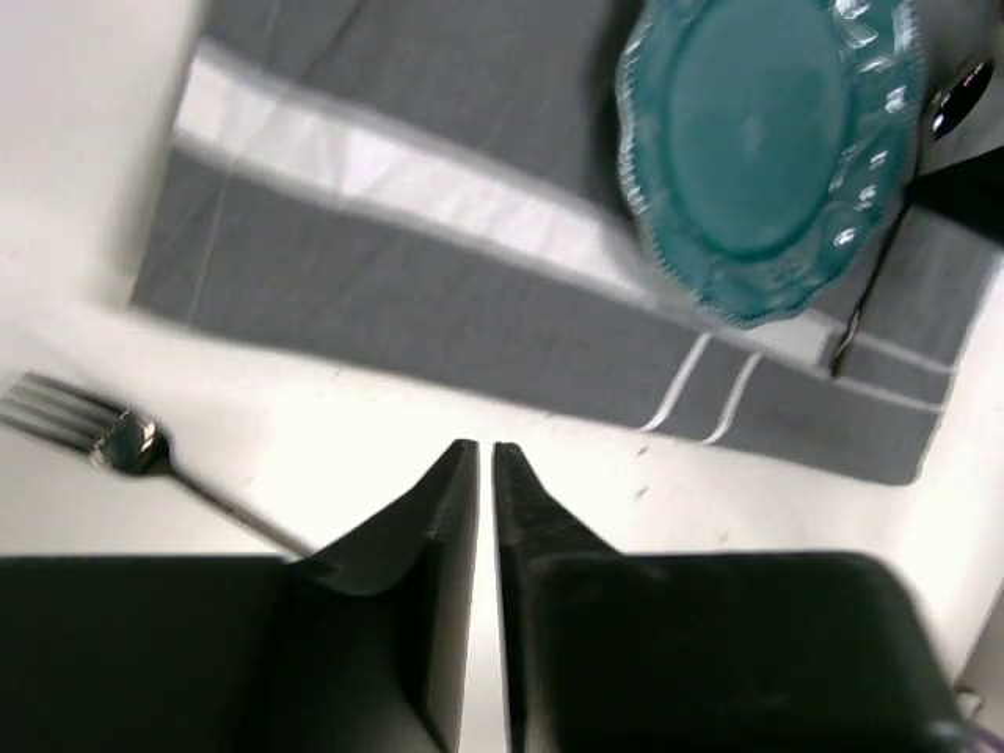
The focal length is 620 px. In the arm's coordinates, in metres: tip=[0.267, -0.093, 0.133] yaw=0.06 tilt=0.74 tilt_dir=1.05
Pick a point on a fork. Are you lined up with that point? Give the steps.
Fork: at (116, 438)
Where the gripper would land if it went straight down: (362, 349)
Error right in the image ≈ -0.092 m
Error up in the image ≈ -0.024 m
Image right, in the arm's axes = (cos(yaw), sin(yaw)) = (cos(0.06), sin(0.06)) = (0.998, 0.060)
Image up, in the arm's axes = (-sin(yaw), cos(yaw)) = (-0.060, 0.998)
Move = error right * image right + error up * image up = -0.092 * (0.998, 0.060) + (-0.024) * (-0.060, 0.998) = (-0.090, -0.029) m
Target = tip + move = (0.267, -0.093) + (-0.090, -0.029) = (0.177, -0.122) m
Length of the move = sqrt((-0.090)^2 + (-0.029)^2) = 0.095 m
Lined up (within 0.02 m)? 0.095 >= 0.02, so no
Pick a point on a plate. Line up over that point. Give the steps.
Plate: at (772, 110)
Where the gripper would land if it went straight down: (362, 349)
Error right in the image ≈ 0.220 m
Error up in the image ≈ 0.103 m
Image right, in the arm's axes = (cos(yaw), sin(yaw)) = (cos(0.06), sin(0.06)) = (0.998, 0.060)
Image up, in the arm's axes = (-sin(yaw), cos(yaw)) = (-0.060, 0.998)
Move = error right * image right + error up * image up = 0.220 * (0.998, 0.060) + 0.103 * (-0.060, 0.998) = (0.213, 0.116) m
Target = tip + move = (0.267, -0.093) + (0.213, 0.116) = (0.480, 0.023) m
Length of the move = sqrt(0.213^2 + 0.116^2) = 0.243 m
Lined up to begin with (within 0.02 m)? 0.243 >= 0.02, so no
